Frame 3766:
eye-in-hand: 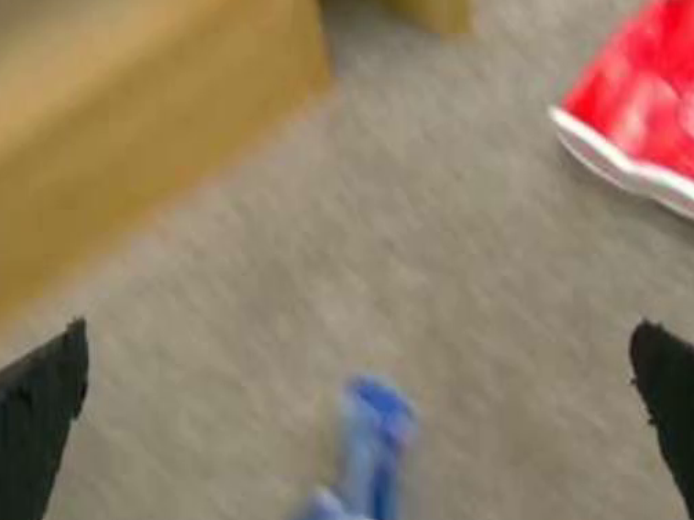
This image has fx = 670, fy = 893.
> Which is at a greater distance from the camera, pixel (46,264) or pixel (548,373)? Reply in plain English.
Looks like pixel (46,264).
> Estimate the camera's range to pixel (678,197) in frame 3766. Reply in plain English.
Depth: 375 mm.
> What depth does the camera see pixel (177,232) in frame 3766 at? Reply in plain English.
Maybe 489 mm.
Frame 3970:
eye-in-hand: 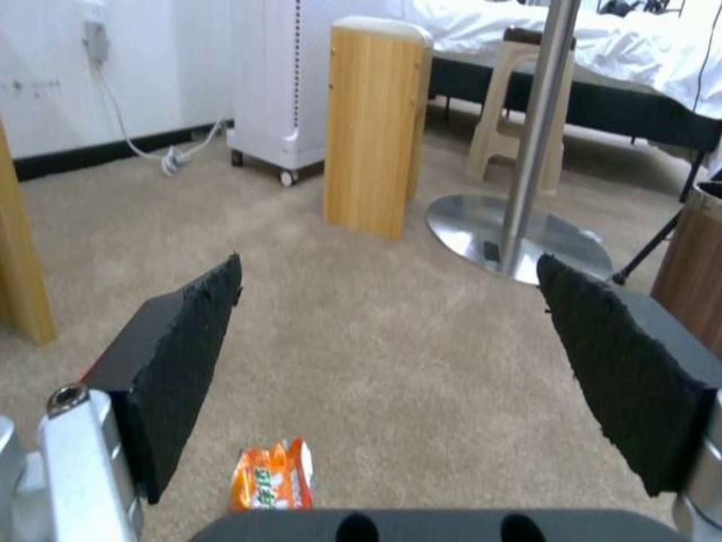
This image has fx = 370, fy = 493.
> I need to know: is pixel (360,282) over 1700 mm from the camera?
no
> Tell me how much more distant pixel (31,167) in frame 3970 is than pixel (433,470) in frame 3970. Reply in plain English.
By about 582 mm.
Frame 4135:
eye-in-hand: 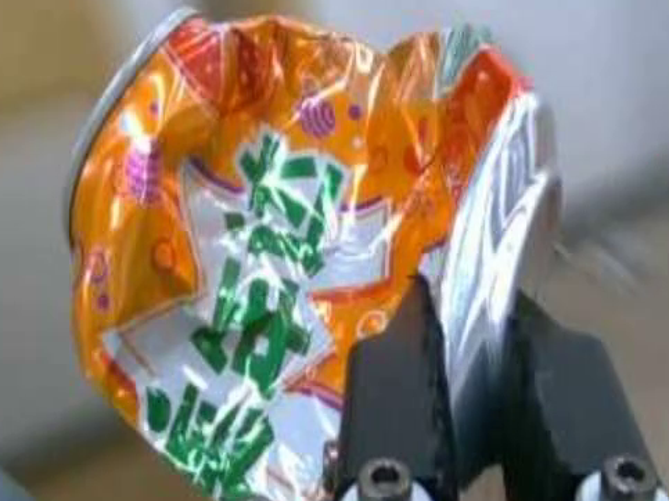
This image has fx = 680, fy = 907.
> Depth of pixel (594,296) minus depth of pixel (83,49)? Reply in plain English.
I'd say 601 mm.
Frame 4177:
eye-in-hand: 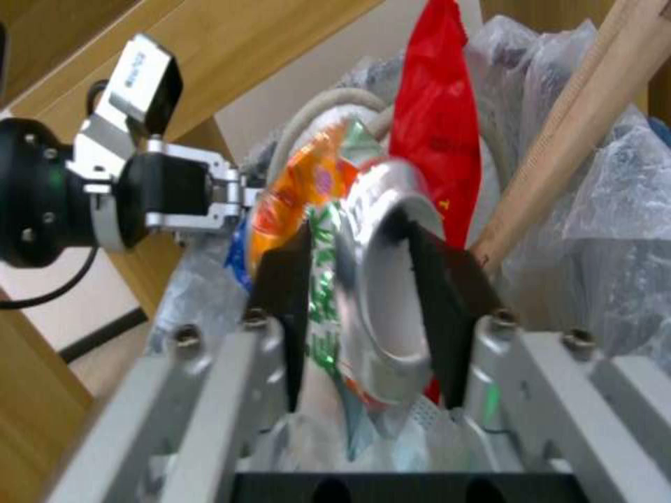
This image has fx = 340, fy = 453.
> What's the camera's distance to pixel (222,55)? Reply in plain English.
311 mm from the camera.
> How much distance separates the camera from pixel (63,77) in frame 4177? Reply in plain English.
Approximately 320 mm.
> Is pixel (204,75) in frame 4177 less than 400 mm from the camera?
yes
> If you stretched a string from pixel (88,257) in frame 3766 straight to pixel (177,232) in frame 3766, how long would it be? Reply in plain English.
69 mm or so.
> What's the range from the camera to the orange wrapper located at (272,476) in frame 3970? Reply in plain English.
Close to 418 mm.
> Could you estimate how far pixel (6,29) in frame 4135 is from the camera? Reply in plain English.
The depth is 426 mm.
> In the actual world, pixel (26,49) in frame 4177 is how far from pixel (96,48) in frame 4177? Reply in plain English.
Roughly 425 mm in a straight line.
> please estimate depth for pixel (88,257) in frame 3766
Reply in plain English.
Around 491 mm.
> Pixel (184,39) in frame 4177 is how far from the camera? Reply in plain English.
Maybe 307 mm.
